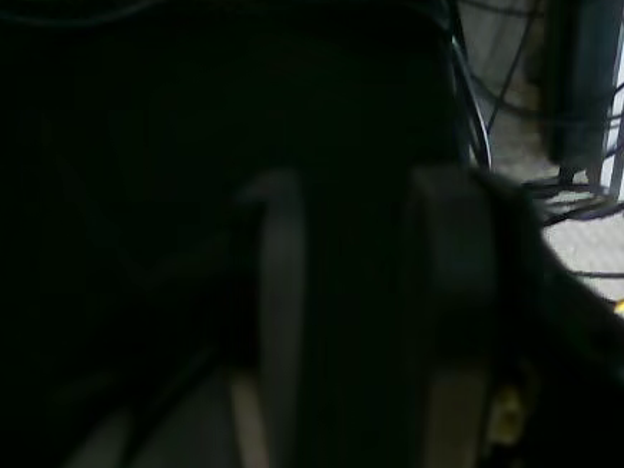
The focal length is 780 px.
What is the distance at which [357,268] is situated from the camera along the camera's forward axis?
35.4 cm

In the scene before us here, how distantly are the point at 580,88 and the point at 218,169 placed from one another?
31.4 cm

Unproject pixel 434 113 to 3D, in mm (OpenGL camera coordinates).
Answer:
(75, 73, -474)

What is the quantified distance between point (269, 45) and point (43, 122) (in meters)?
0.166

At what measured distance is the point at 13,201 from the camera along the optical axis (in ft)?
1.379

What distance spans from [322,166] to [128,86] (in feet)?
0.515

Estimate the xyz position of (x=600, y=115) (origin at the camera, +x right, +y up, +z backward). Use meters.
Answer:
(0.230, 0.094, -0.606)

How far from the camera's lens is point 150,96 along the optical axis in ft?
1.636

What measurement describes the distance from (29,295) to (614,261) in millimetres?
589

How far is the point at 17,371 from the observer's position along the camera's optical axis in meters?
0.330

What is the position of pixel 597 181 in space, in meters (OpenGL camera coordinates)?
(0.246, 0.045, -0.654)

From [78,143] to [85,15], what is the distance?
182mm

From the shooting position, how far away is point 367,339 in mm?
316

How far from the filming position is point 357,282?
0.346 m

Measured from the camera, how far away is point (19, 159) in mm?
449

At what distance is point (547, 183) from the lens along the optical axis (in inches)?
26.54

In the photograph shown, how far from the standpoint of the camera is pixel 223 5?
611 mm
